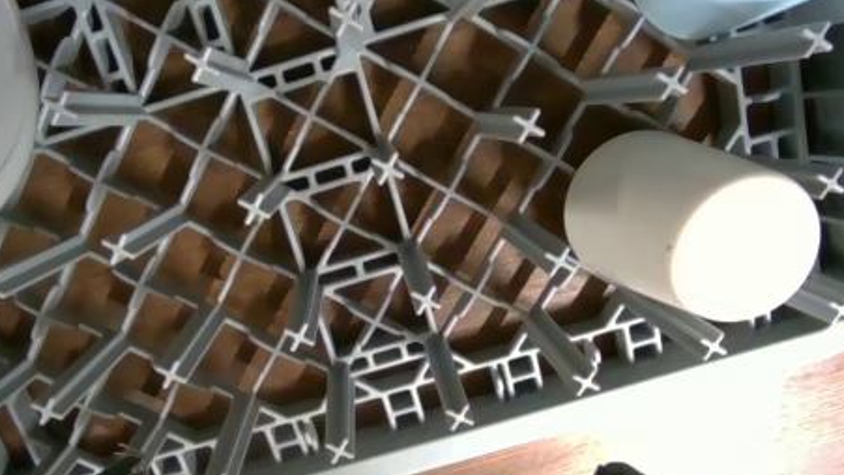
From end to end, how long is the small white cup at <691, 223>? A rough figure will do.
10 cm
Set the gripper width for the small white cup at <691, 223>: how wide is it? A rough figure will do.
6 cm
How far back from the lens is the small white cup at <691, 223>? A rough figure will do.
22 cm
